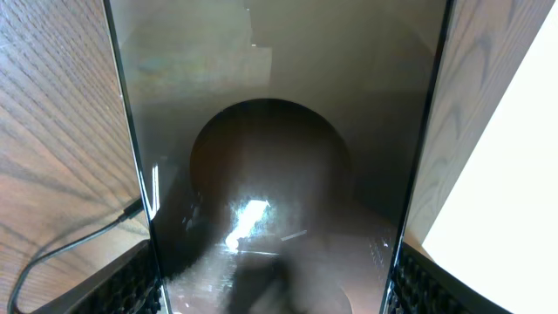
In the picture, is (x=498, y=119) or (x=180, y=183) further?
(x=498, y=119)

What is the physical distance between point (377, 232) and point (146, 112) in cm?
7.3

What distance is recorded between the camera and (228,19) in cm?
6.5

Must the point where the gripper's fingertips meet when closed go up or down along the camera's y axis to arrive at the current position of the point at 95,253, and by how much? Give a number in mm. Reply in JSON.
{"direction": "down", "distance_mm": 71}

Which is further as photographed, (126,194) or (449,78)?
(449,78)

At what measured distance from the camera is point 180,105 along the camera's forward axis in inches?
2.87

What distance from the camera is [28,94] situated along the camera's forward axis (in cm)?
17.4

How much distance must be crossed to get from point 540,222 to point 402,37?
1.999ft

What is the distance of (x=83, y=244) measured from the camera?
28.9 cm

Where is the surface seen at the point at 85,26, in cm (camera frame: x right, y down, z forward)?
(-11.3, -7.6, 16.2)

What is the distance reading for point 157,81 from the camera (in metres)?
0.071

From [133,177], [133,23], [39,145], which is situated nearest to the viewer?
[133,23]

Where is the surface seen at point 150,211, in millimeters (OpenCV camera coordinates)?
(-39, 16, 84)

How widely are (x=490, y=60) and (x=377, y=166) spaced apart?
38.8cm

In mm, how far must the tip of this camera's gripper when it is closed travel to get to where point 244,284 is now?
14

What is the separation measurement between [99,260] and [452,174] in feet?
2.108

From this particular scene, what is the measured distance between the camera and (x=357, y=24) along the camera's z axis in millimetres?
65

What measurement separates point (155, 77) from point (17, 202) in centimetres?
24.3

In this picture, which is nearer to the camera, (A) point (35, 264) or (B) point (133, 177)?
(B) point (133, 177)

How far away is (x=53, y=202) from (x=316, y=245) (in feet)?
0.836

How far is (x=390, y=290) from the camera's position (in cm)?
9.1

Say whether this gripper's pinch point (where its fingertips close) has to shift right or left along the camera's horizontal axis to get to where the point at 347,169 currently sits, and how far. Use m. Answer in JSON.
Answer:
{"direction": "right", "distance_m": 0.019}

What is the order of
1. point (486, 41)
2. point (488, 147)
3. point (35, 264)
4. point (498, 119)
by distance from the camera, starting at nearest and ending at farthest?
point (35, 264) < point (486, 41) < point (498, 119) < point (488, 147)

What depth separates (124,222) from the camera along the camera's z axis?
290mm

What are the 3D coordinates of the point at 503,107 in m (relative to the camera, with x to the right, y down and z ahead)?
(0.358, -0.080, 0.451)

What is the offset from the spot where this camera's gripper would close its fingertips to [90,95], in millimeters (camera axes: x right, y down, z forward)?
(-128, -76, 94)

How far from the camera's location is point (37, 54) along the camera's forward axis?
0.162 m
